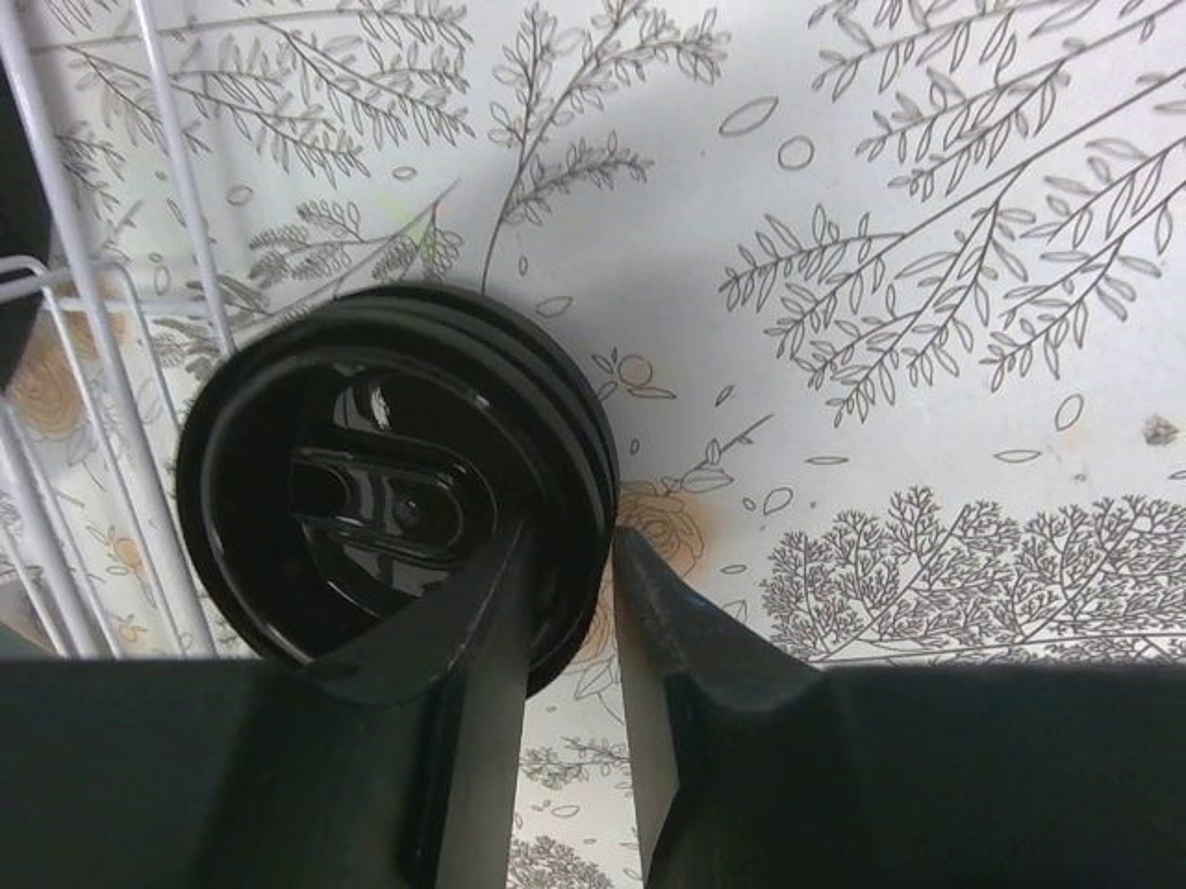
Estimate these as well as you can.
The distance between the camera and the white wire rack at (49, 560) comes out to 264 millimeters.
